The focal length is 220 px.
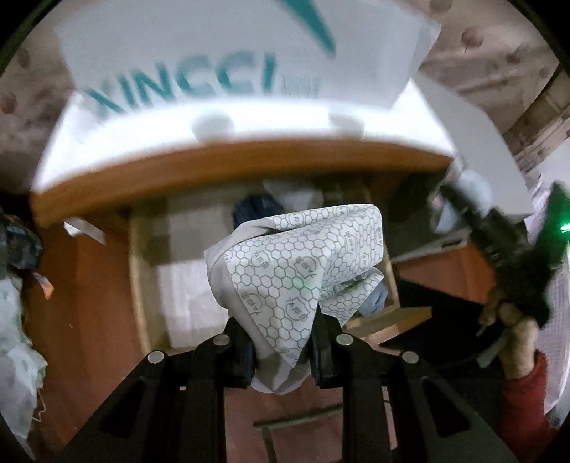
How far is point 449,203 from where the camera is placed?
0.588 feet

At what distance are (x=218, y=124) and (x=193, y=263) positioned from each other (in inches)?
9.50

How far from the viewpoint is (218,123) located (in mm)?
146

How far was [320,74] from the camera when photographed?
0.428 feet

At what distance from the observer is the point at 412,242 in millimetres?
422

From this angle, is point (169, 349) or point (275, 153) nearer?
point (275, 153)

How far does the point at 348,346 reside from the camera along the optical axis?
7.4cm

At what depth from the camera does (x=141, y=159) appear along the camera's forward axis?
0.13 metres

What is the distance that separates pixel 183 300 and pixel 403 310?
334 millimetres

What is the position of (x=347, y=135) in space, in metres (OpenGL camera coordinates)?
(0.052, 0.088, -0.160)

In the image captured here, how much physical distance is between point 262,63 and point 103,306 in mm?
734

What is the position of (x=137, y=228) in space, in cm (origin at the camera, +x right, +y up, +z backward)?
(-20.9, 2.0, -26.3)

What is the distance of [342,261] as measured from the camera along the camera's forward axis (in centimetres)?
11.5

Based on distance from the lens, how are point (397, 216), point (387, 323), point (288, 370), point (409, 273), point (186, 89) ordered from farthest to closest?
point (409, 273), point (397, 216), point (387, 323), point (186, 89), point (288, 370)

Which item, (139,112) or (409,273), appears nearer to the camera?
(139,112)

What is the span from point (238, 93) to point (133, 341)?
666mm

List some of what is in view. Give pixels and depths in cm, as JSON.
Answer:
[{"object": "honeycomb-print underwear", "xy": [299, 278], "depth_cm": 9.1}, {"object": "drawer", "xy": [137, 271], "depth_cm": 24.6}]

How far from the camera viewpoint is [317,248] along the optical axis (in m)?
0.10
